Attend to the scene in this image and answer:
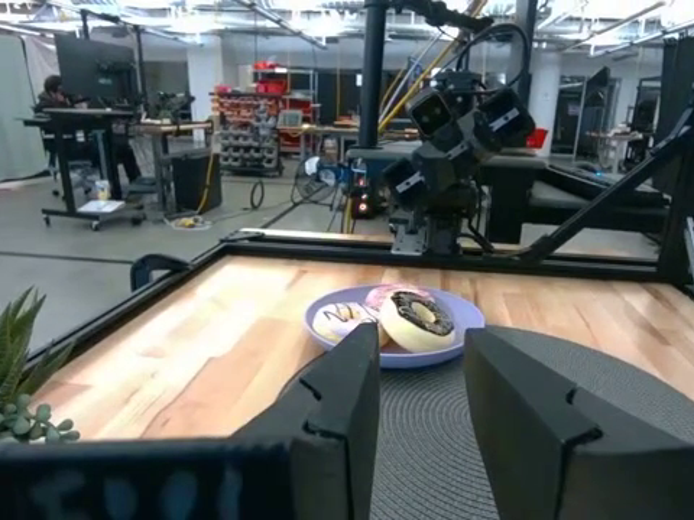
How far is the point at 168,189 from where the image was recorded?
3.664 m

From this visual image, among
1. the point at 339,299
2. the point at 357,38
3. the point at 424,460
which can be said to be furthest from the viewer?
the point at 357,38

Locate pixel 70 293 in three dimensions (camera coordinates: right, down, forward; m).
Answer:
(-1.269, 0.157, 2.249)

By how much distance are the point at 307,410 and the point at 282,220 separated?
339.0cm

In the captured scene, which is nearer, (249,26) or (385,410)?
(385,410)

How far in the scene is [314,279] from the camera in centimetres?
67.9

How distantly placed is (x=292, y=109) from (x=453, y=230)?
12.989ft

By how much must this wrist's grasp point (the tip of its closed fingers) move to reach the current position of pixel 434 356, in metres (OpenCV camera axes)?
(0.062, 0.070, 0.322)

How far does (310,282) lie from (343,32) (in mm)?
4123

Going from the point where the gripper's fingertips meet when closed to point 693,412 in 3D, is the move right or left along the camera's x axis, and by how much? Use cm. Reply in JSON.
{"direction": "right", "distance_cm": 26.8}

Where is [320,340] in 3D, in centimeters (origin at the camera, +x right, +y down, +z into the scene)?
(-2.5, 7.7, 45.4)

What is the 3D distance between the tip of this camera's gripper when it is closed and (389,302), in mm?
359

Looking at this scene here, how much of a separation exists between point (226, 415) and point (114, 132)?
3849 millimetres

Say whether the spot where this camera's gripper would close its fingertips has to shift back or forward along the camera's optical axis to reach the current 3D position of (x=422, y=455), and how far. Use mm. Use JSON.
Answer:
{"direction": "forward", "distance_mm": 224}

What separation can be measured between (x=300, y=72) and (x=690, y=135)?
419.4 centimetres

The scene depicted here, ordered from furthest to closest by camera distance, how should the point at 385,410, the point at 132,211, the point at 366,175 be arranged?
the point at 132,211, the point at 366,175, the point at 385,410

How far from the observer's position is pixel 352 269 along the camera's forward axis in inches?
28.28

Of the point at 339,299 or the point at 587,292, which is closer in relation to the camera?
the point at 339,299

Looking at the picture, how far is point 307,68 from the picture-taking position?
436.7 centimetres

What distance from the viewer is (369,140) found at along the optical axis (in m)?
1.084

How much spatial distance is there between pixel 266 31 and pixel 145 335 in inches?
175.28

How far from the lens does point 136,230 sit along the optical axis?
10.687ft

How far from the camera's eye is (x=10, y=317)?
0.954 ft

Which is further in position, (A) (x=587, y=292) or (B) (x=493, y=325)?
(A) (x=587, y=292)

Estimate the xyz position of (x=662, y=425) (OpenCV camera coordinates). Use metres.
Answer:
(0.250, 0.131, 0.348)

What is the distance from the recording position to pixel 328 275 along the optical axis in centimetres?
69.8

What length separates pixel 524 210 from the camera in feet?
3.105
